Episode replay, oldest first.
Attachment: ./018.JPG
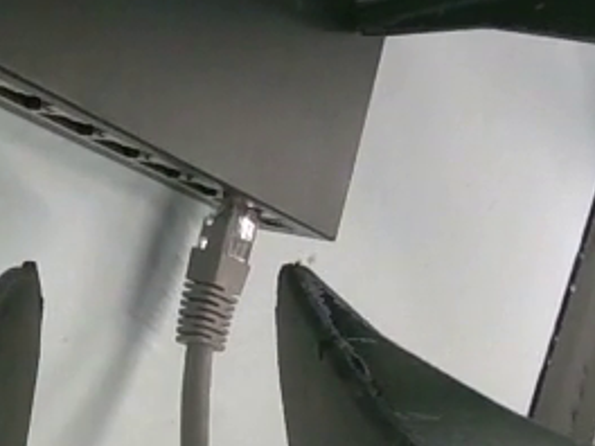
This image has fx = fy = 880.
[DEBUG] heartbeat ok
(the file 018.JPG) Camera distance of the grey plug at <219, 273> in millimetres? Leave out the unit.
204
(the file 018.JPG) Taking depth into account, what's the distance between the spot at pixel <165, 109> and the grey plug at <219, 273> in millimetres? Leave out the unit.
49
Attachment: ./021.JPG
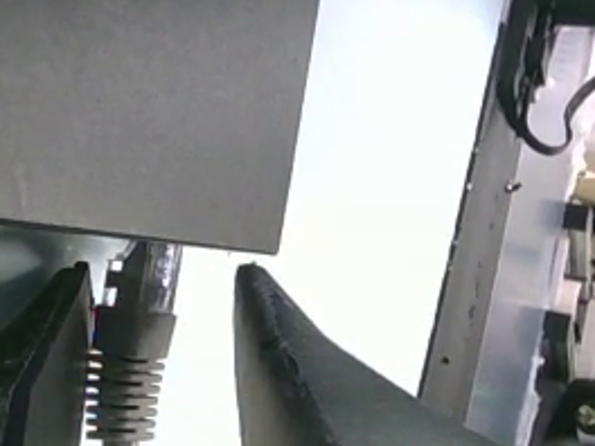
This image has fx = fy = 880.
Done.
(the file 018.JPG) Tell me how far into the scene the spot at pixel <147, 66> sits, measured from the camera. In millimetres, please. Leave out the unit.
163
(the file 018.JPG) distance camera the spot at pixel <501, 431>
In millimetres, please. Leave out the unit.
85
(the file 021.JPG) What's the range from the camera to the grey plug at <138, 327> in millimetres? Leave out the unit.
146
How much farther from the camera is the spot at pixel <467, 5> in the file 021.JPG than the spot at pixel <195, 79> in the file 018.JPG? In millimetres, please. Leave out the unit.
246
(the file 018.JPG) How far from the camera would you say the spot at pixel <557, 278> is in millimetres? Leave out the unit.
492
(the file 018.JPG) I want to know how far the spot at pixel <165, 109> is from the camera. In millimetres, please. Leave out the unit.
169
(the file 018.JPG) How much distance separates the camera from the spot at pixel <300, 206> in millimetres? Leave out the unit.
215
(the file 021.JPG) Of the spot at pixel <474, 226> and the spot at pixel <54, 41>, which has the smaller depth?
spot at pixel <54, 41>
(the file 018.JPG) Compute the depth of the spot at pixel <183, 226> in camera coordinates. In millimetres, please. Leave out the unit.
218
